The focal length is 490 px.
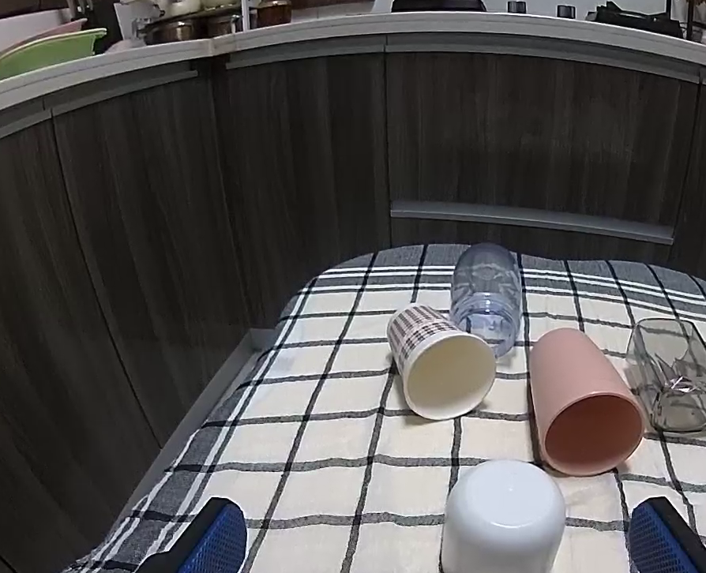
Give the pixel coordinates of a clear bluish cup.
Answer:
[485,297]

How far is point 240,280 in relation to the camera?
1.216 m

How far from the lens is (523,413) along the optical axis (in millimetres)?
363

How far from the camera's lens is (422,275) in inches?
23.20

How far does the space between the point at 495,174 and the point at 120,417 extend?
842 mm

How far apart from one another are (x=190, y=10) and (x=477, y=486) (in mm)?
1577

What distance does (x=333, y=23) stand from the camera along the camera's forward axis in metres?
0.841

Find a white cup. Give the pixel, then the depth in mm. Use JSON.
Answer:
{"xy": [503, 534], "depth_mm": 200}

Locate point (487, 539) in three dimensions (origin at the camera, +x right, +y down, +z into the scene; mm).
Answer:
(62, 121, 202)

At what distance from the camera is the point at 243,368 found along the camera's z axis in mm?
1259

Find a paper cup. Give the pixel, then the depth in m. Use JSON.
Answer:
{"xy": [440, 363], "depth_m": 0.353}

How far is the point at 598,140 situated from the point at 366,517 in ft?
2.676

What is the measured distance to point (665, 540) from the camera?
7.2 centimetres

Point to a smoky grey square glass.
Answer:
(677, 376)

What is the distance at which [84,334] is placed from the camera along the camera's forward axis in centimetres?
71.1

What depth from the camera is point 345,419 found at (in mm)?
377

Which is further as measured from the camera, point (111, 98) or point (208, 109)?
point (208, 109)

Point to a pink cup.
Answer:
[582,404]

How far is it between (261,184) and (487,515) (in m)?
0.970

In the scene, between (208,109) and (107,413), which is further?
(208,109)

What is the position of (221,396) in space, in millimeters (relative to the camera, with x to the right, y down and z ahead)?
(-332, 261, 1154)

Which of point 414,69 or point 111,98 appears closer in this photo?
point 111,98
